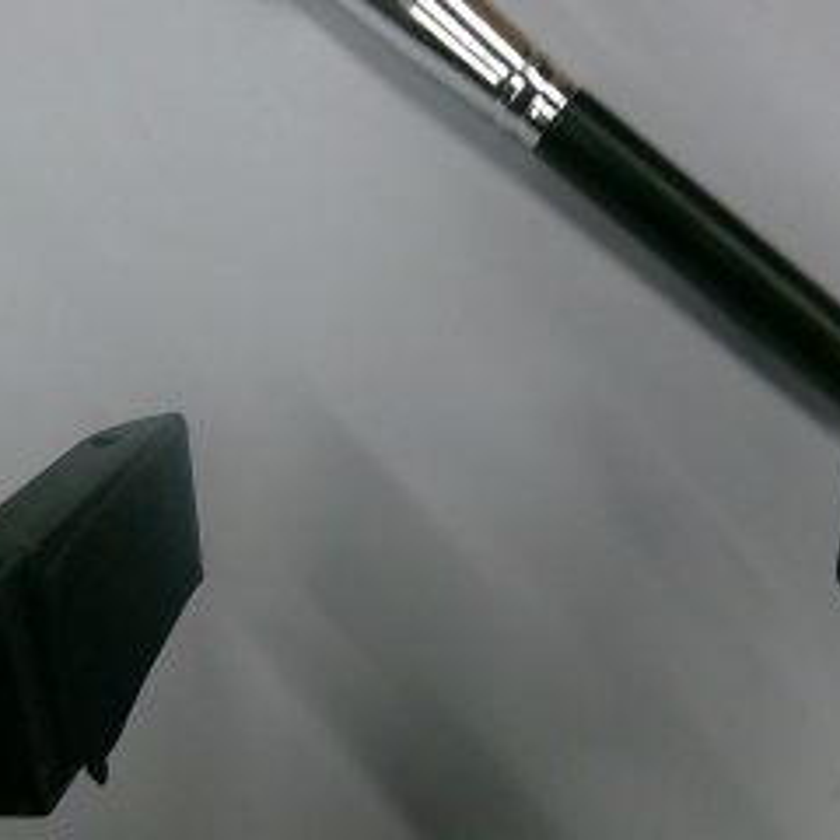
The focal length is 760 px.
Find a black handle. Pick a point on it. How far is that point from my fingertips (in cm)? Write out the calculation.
Where the fingertips would meet: pixel (510, 463), depth ≈ 11.2 cm
Black handle: pixel (596, 152), depth ≈ 11.4 cm
Forward = object depth - fingertip depth = 11.4 - 11.2 = 0.2 cm
Right of the fingertips ≈ 1.3 cm
Down from the fingertips ≈ -4.7 cm
Distance = sqrt(forward^2 + right^2 + down^2) = sqrt(0.2^2 + 1.3^2 + (-4.7)^2) = 4.9 cm
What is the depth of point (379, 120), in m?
0.125
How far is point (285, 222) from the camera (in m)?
0.125
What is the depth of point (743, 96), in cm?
12.8
